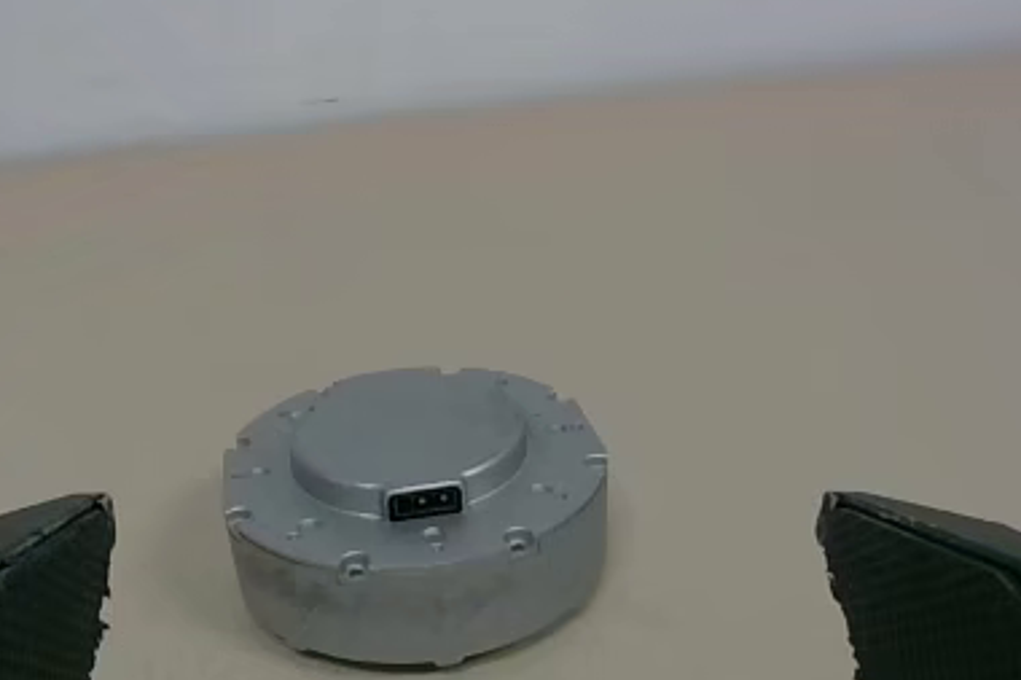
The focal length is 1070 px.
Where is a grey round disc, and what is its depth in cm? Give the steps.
Pixel: (415, 509)
Endpoints: (227, 517), (605, 517)
Span in the image = 605 - 227 = 378 px
True span: about 8.1 cm
Depth = focal length * true span / span in the image = 1070 * 8.1 / 378 = 22.9 cm
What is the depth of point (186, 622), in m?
0.24
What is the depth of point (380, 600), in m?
0.21
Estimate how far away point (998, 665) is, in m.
0.07
